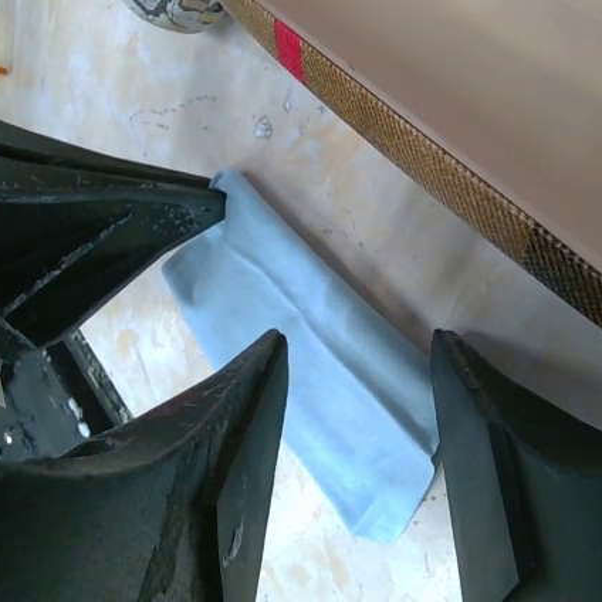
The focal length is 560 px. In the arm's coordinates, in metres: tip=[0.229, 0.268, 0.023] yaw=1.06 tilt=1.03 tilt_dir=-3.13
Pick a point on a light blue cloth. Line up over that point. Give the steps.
Light blue cloth: pixel (359, 428)
Where the gripper would land: (401, 333)
Gap right in the picture ≈ -0.016 m
Gap up in the picture ≈ -0.032 m
Picture right, in the arm's axes = (cos(yaw), sin(yaw)) = (cos(1.06), sin(1.06)) = (0.489, 0.872)
Picture up, in the arm's axes = (-sin(yaw), cos(yaw)) = (-0.872, 0.489)
Move = gap right * picture right + gap up * picture up = -0.016 * (0.489, 0.872) + (-0.032) * (-0.872, 0.489) = (0.020, -0.030) m
Target = tip + move = (0.229, 0.268) + (0.020, -0.030) = (0.249, 0.238) m
Length of the move = sqrt(0.020^2 + (-0.030)^2) = 0.036 m
Lined up before the move (within 0.02 m)? 0.036 >= 0.02, so no
